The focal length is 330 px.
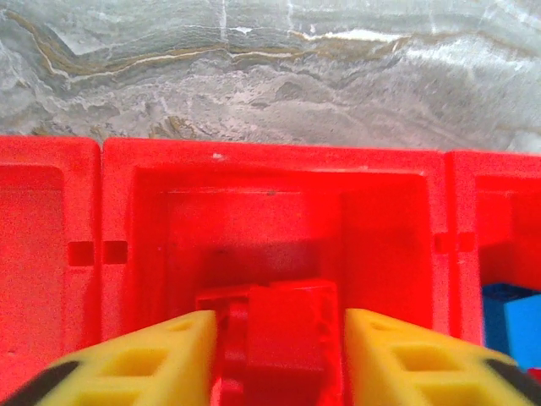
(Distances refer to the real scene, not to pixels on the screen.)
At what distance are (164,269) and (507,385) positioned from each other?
5.80 inches

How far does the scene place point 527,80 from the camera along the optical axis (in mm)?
229

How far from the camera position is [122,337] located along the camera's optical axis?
2.88 inches

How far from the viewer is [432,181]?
12.1 cm

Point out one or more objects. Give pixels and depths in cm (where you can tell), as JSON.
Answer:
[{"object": "tray", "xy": [270, 156], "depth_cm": 11.0}, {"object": "red brick", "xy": [292, 342]}]

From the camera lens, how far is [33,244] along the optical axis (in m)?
0.16

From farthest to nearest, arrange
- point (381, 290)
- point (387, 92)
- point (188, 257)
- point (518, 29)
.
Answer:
point (518, 29) → point (387, 92) → point (188, 257) → point (381, 290)

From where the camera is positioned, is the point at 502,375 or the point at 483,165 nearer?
the point at 502,375

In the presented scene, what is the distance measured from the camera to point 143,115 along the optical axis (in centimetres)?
17.7

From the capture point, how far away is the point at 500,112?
22.4cm

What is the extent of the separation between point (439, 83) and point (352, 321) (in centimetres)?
18.8

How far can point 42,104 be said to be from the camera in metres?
0.17

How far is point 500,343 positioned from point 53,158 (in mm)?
232

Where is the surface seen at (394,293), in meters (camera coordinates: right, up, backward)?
(0.052, -0.039, -0.143)

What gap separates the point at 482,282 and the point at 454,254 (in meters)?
0.12

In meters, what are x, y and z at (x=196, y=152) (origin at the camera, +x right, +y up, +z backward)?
(-0.025, 0.016, -0.105)

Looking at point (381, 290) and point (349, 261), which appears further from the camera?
point (349, 261)

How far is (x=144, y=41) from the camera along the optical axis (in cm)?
17.9
